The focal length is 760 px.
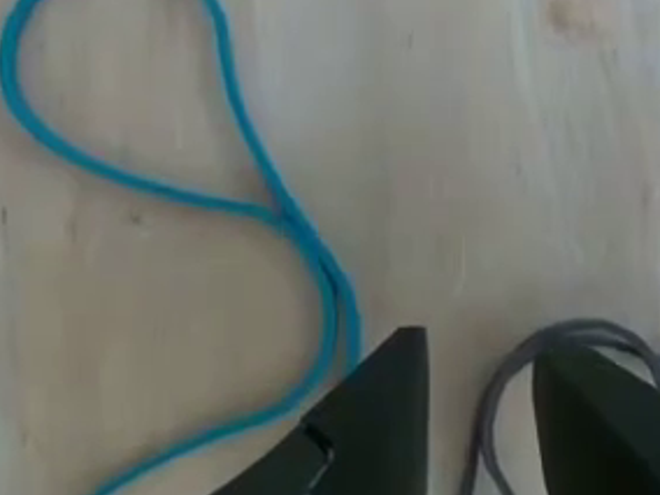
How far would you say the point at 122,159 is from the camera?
0.130m

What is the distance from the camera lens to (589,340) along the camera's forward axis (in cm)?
12.9

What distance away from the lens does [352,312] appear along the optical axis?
0.424 feet

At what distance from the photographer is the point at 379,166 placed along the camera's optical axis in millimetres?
129

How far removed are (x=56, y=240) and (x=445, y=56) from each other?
0.236 ft

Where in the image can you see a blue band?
(154,105)

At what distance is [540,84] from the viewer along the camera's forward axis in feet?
0.421

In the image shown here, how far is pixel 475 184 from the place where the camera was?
129mm

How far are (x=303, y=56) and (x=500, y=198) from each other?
41 mm

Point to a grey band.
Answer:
[484, 428]

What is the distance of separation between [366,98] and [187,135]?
3.1 cm

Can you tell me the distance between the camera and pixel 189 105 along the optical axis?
0.426ft

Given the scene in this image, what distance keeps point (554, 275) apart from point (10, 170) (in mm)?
93

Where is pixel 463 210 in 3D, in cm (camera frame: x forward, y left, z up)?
(12.9, -2.3, 0.6)

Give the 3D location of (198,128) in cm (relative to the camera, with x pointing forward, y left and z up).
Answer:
(13.0, 2.1, 2.0)

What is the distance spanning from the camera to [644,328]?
5.07 inches
